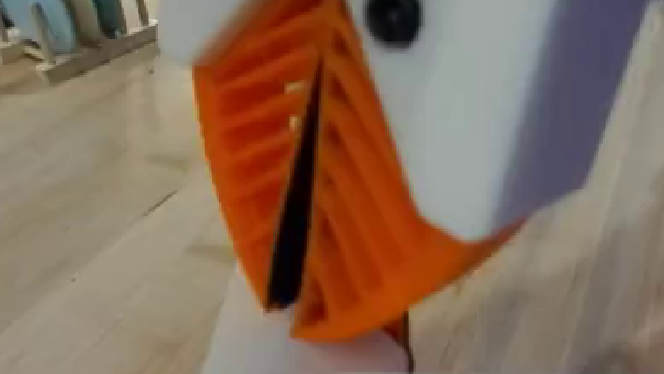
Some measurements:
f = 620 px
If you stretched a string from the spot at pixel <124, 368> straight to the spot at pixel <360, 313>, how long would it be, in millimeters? 244mm
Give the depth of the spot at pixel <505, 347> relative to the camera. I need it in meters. 0.340m
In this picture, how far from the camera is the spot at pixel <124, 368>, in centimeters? 34.0cm
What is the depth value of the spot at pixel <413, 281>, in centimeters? 12.0cm
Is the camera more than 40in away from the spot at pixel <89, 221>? nope
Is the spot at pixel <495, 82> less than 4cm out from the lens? nope
